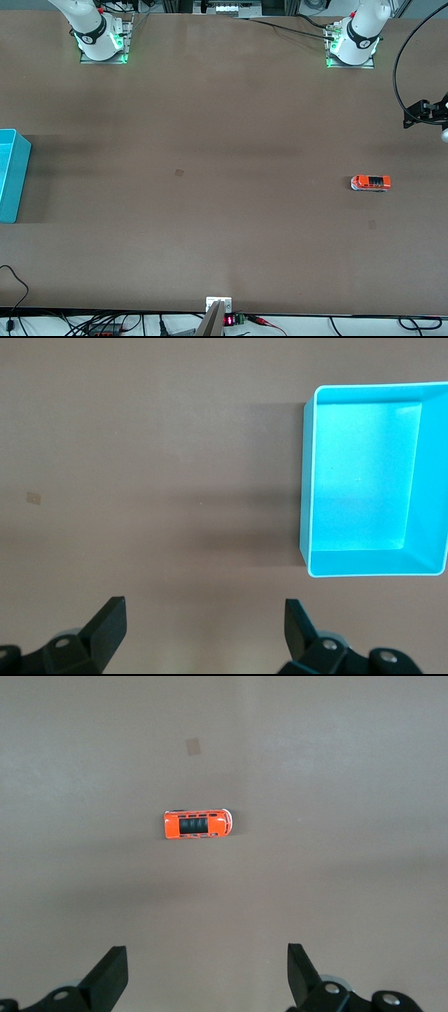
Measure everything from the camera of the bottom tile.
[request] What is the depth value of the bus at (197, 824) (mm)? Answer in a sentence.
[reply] In camera coordinates, the bus at (197, 824) has a depth of 479 millimeters.
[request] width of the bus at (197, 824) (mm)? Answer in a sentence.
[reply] To fit around the bus at (197, 824), the fingers should spread 49 millimeters.
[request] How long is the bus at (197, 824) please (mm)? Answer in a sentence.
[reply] At full length, the bus at (197, 824) measures close to 121 millimeters.
